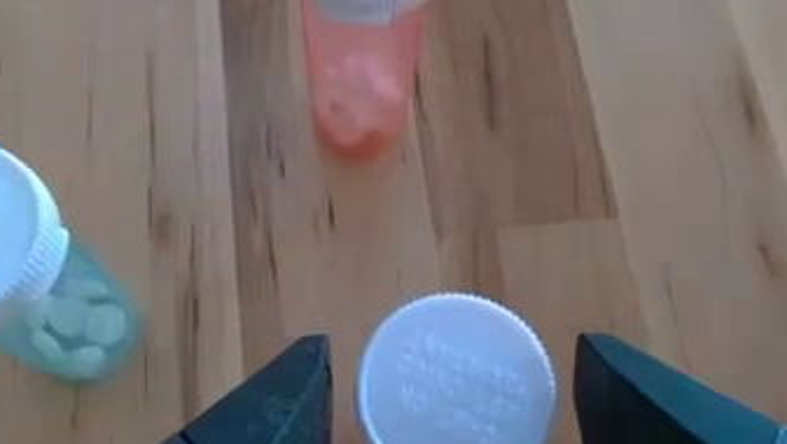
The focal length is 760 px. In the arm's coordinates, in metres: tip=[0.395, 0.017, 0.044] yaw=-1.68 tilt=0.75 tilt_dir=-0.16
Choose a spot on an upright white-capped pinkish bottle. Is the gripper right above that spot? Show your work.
Upright white-capped pinkish bottle: pixel (454, 393)
Where the gripper would land: (467, 364)
Gap right in the picture ≈ -0.003 m
Gap up in the picture ≈ -0.006 m
Picture right, in the arm's axes = (cos(yaw), sin(yaw)) = (cos(-1.68), sin(-1.68)) = (-0.109, -0.994)
Picture up, in the arm's axes = (-sin(yaw), cos(yaw)) = (0.994, -0.109)
Move = gap right × picture right + gap up × picture up = -0.003 × (-0.109, -0.994) + (-0.006) × (0.994, -0.109) = (-0.006, 0.004) m
Goal = tip + move = (0.395, 0.017) + (-0.006, 0.004) = (0.389, 0.021) m
Distance to move = √((-0.006)² + 0.004²) = 0.007 m
Lined up (within 0.02 m)? 0.007 < 0.02, so yes
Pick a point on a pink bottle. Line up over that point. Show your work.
Pink bottle: pixel (367, 1)
Where the gripper would land: (467, 364)
Gap right in the picture ≈ -0.015 m
Gap up in the picture ≈ 0.056 m
Picture right, in the arm's axes = (cos(yaw), sin(yaw)) = (cos(-1.68), sin(-1.68)) = (-0.109, -0.994)
Picture up, in the arm's axes = (-sin(yaw), cos(yaw)) = (0.994, -0.109)
Move = gap right × picture right + gap up × picture up = -0.015 × (-0.109, -0.994) + 0.056 × (0.994, -0.109) = (0.057, 0.009) m
Goal = tip + move = (0.395, 0.017) + (0.057, 0.009) = (0.452, 0.026) m
Distance to move = √(0.057² + 0.009²) = 0.058 m
Lined up to begin with (within 0.02 m)? 0.058 ≥ 0.02, so no
